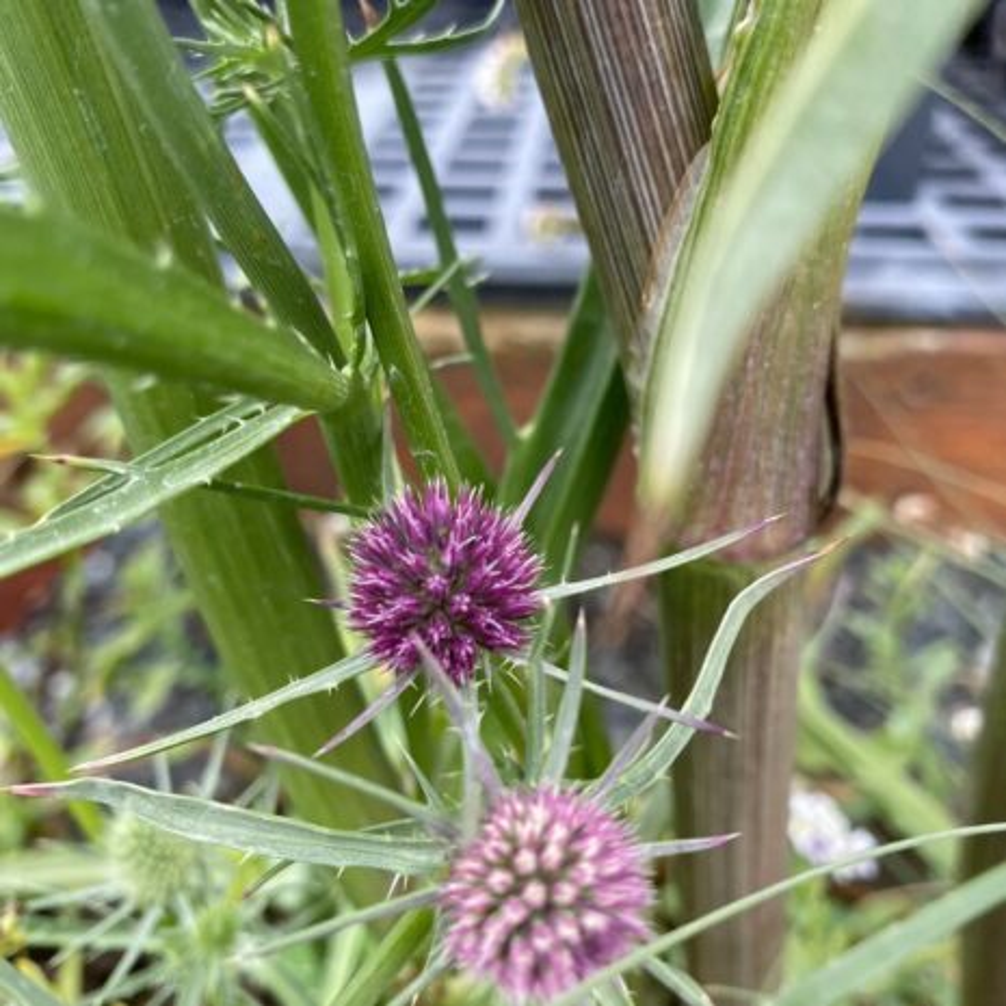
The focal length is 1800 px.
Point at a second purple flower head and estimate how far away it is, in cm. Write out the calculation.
Position in the image: (442, 580)
Opposite edges: (351, 585), (537, 576)
Apparent span = √((537 - 351)² + (585 - 576)²) = 186 px
Physical span ≈ 1.2 cm
Depth = focal length × physical span / apparent span = 1800 × 1.2 / 186 = 11.6 cm
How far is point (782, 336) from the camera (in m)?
0.13
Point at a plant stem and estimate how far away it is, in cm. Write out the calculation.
Position in the image: (448, 254)
Opposite edges: (392, 59), (509, 444)
Apparent span = √((509 - 392)² + (444 - 59)²) = 402 px
Physical span ≈ 3.3 cm
Depth = focal length × physical span / apparent span = 1800 × 3.3 / 402 = 14.8 cm
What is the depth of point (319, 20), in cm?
9.8
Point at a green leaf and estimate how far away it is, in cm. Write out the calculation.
Position in the image: (249, 827)
Opposite edges: (11, 788), (435, 866)
Apparent span = √((435 - 11)² + (866 - 788)²) = 431 px
Physical span ≈ 2.7 cm
Depth = focal length × physical span / apparent span = 1800 × 2.7 / 431 = 11.3 cm
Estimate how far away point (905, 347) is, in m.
0.33
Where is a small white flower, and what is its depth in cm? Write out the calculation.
Position in the image: (827, 836)
Opposite edges: (790, 795), (872, 879)
Apparent span = √((872 - 790)² + (879 - 795)²) = 117 px
Physical span ≈ 1.7 cm
Depth = focal length × physical span / apparent span = 1800 × 1.7 / 117 = 26.2 cm
